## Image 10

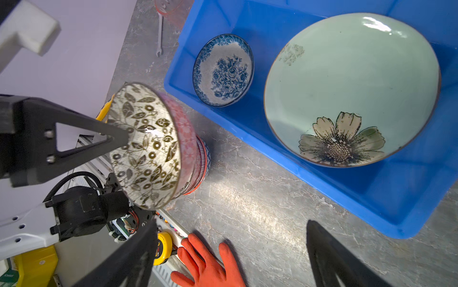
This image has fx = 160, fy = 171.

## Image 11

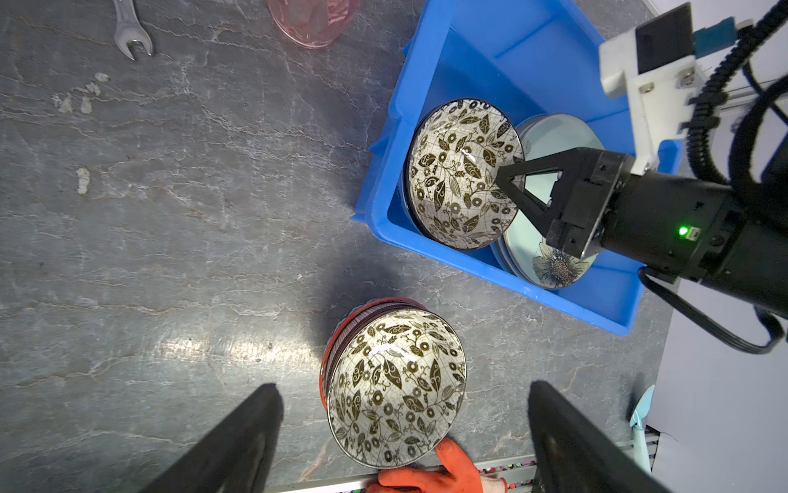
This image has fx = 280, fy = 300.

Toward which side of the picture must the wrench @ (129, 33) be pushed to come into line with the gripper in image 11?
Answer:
right
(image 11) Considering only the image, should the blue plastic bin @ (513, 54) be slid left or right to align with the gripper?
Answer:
left
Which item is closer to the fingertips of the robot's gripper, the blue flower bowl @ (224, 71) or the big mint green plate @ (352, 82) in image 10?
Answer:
big mint green plate
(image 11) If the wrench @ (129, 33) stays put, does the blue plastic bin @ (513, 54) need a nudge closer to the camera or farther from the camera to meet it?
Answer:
closer
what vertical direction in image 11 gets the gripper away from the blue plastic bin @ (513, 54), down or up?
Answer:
down
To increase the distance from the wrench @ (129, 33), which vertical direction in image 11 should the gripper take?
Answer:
down
